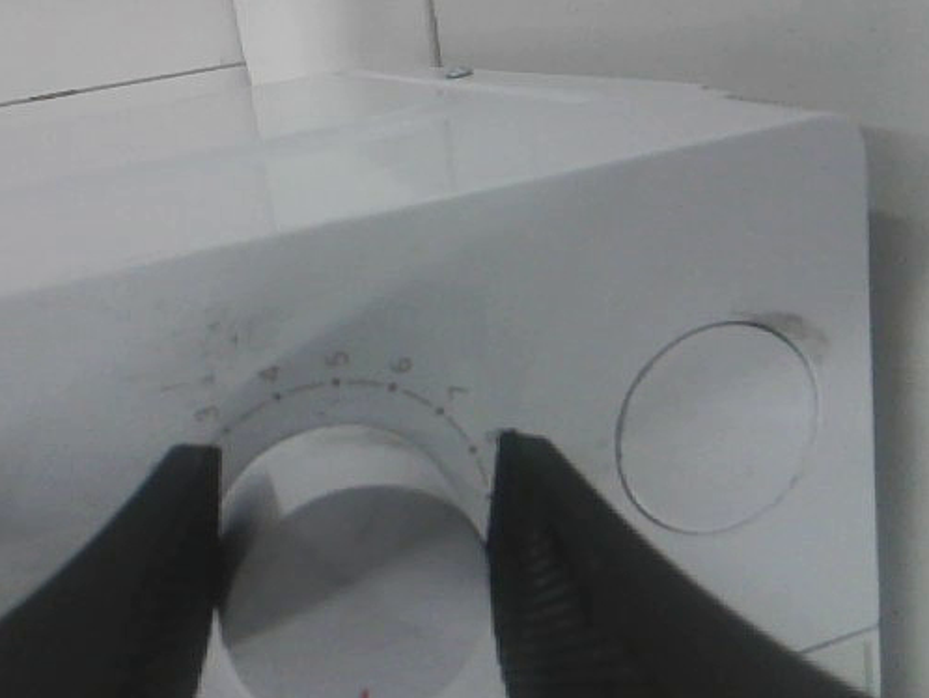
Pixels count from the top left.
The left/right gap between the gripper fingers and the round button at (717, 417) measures 5.8 cm right.
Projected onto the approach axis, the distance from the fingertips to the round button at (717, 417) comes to 2.8 cm.
